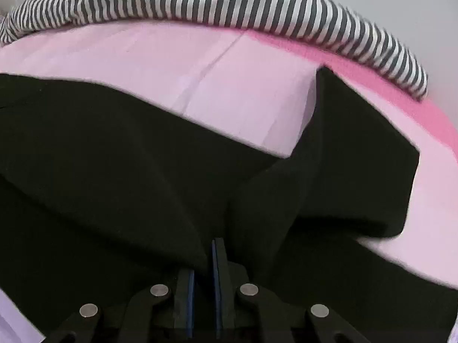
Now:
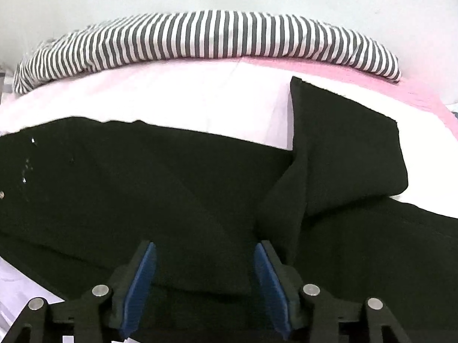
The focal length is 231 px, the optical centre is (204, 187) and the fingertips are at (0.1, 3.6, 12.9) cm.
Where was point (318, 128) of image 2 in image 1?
[332, 134]
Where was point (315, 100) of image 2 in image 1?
[338, 101]
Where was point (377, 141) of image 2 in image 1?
[391, 167]
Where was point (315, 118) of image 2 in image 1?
[332, 122]
